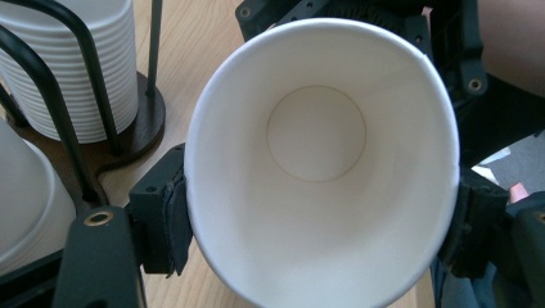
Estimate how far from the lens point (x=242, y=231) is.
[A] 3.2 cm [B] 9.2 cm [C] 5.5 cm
B
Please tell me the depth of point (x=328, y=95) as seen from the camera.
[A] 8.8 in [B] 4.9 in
B
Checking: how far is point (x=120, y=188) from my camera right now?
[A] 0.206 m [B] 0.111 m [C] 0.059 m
A
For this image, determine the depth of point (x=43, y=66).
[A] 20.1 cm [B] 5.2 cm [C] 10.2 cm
C
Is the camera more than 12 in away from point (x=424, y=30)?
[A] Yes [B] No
B
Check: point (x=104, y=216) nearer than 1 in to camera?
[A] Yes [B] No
B
